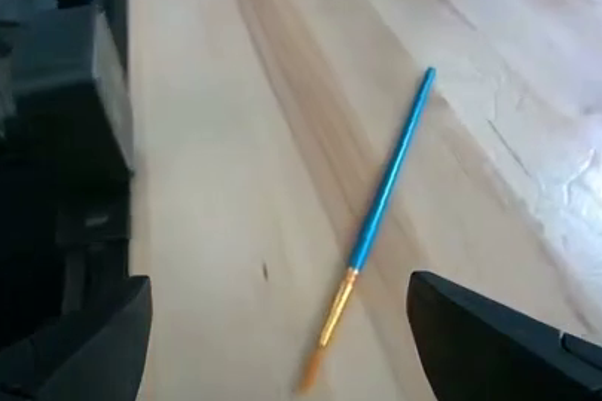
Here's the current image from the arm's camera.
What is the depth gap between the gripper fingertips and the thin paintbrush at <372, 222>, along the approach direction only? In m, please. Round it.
0.06m or so.
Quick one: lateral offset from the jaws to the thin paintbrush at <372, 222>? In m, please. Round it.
Maybe 0.03m right.
